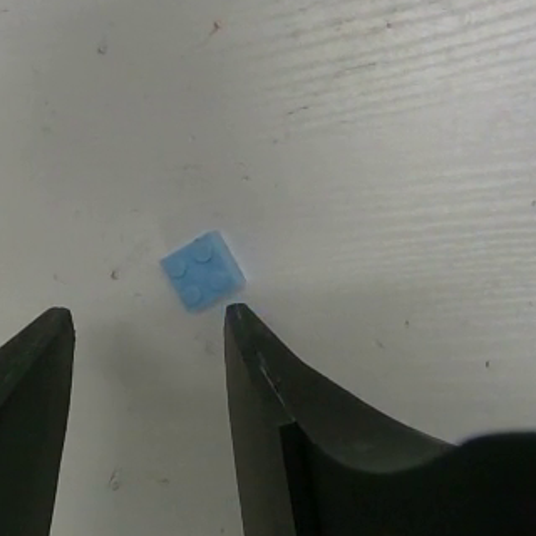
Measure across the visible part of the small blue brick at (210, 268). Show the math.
Actual span ~ 1.7 cm
Edge pixels: (176, 289), (232, 255)
Span in pixels = sqrt((232 - 176)**2 + (289 - 255)**2) = 66 px
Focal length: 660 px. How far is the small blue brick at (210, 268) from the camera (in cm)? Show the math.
Distance from the camera = focal length * actual span / span in pixels = 660 * 1.7 / 66 = 17.0 cm
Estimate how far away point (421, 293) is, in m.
0.16
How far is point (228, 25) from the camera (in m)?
0.17
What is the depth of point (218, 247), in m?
0.17
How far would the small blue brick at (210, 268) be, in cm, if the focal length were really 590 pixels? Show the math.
Distance from the camera = focal length * actual span / span in pixels = 590 * 1.7 / 66 = 15.2 cm
